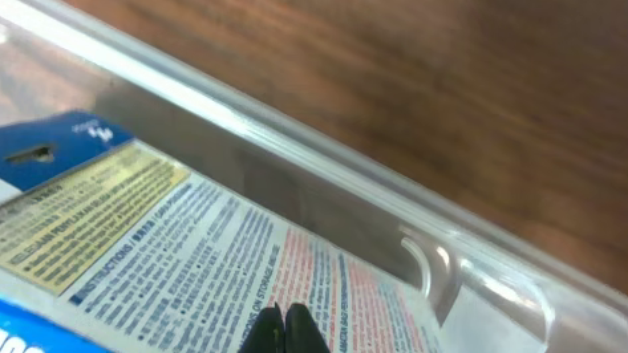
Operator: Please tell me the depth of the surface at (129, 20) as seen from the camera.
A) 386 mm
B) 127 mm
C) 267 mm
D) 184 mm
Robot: D)
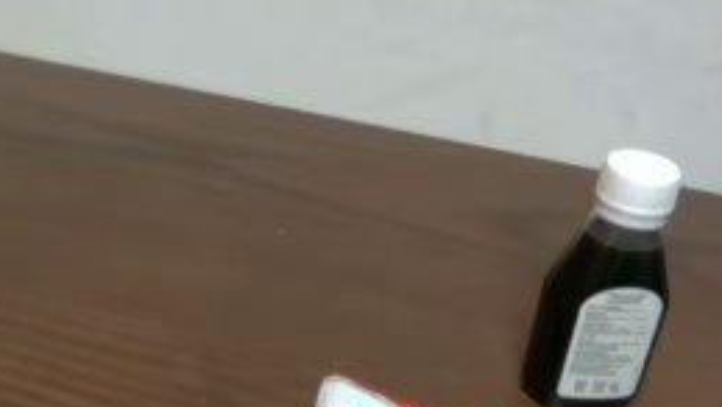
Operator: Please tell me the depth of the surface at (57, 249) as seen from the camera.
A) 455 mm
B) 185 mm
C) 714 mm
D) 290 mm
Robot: A)
